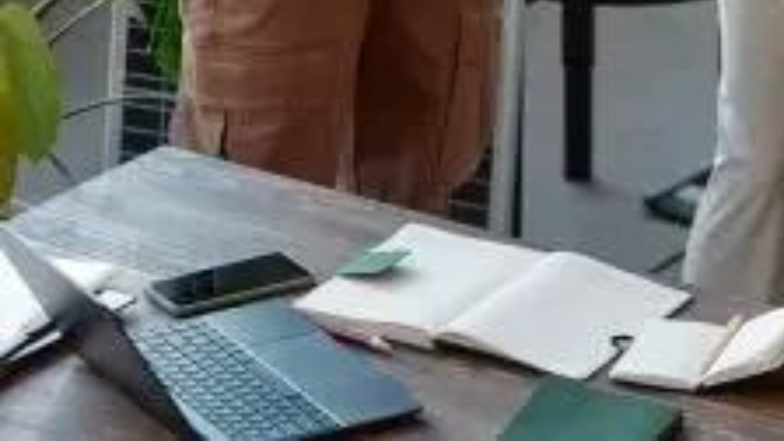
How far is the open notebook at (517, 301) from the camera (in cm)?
522.7
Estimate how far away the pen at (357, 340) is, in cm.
518.2
